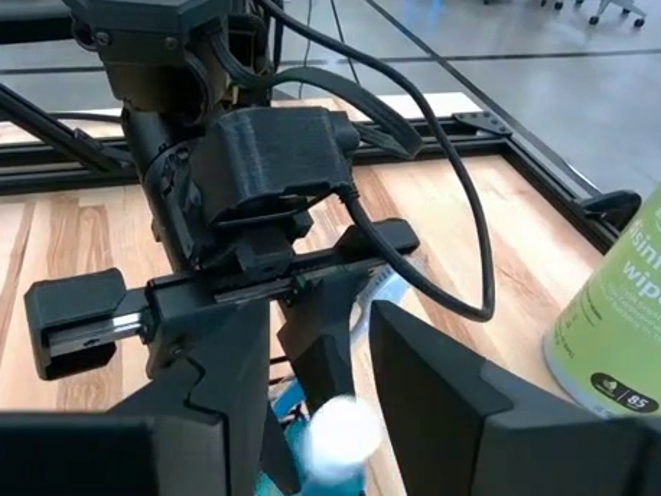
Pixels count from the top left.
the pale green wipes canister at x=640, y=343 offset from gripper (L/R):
Right by 23.0 cm
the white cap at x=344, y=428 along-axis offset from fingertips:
5.1 cm
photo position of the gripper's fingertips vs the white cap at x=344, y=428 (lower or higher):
Higher
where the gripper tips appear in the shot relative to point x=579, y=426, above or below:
Above
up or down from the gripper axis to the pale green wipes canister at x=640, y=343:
Down
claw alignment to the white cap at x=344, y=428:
Right by 1.7 cm; down by 8.1 cm
